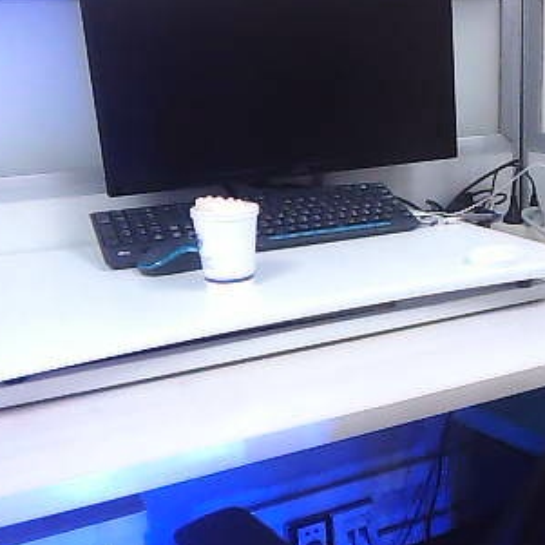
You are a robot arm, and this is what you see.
**Question:** real length of the white cup?
**Answer:** 10 centimetres

**Question:** Edge to edge, how wide is the white cup?
**Answer:** 7 centimetres

**Question:** Estimate, in the real 3D scene, the distance from the monitor located at (x=263, y=58) to the table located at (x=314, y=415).
**Answer:** 64 centimetres

**Question:** How far is the white board located at (x=42, y=315) located from the white cup located at (x=227, y=238)?
**Answer:** 21 centimetres

